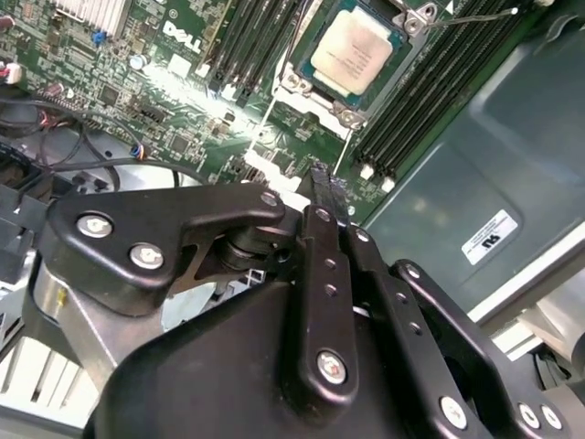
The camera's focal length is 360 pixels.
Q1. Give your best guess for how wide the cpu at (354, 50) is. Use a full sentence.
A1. The physical width of the cpu at (354, 50) comes out to 4.3 cm.

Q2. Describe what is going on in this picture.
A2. A black robotic gripper reaches over an open Dell computer with its green circuit board exposed. A processor sits in its socket near the top, with rows of black memory slots on both sides. Cables run along the left, and a grey metal panel with a white label is on the right.

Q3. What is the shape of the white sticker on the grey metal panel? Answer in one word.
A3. Rectangular

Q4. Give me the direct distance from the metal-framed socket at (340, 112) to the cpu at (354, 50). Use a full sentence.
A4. distance from the metal-framed socket at (340, 112) to the cpu at (354, 50) is roughly 4.2 cm

